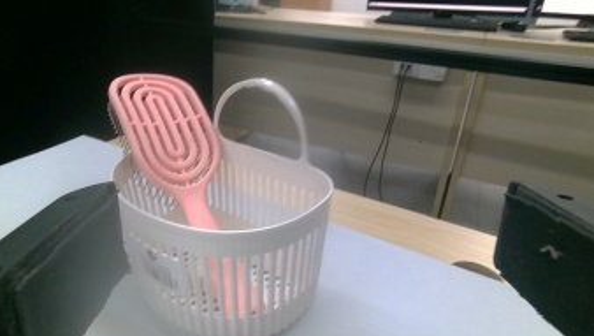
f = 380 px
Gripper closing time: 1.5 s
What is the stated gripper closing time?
1.5 s
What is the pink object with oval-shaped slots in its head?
It is a hairbrush.
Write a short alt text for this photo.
Pink hairbrush in a white plastic basket
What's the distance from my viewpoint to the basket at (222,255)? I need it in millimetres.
212
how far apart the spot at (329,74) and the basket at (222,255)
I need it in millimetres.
1371
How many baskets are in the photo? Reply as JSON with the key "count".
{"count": 1}
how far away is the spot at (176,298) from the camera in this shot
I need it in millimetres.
239
